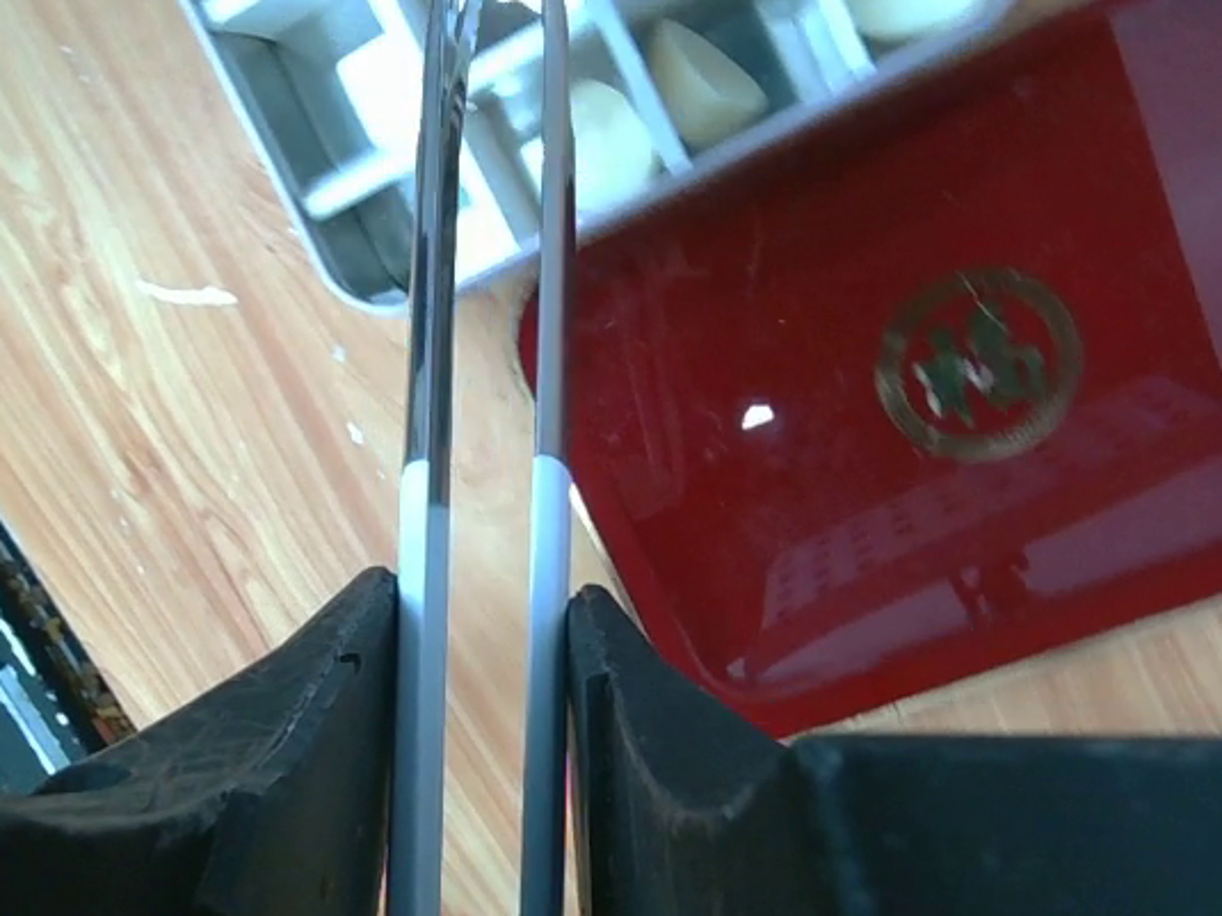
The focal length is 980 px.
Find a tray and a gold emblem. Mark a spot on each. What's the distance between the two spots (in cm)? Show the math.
Tray: at (307, 3), depth ≈ 26.8 cm
Gold emblem: at (978, 368), depth ≈ 28.1 cm
Gap across the image ≈ 21.4 cm
Depth gap = 28.1 − 26.8 = 1.3 cm
Total distance = √(gap across the image² + depth gap²) = √(21.4² + 1.3²) = 21.4 cm
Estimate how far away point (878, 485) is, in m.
0.294
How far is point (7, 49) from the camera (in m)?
0.309
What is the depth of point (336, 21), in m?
0.284
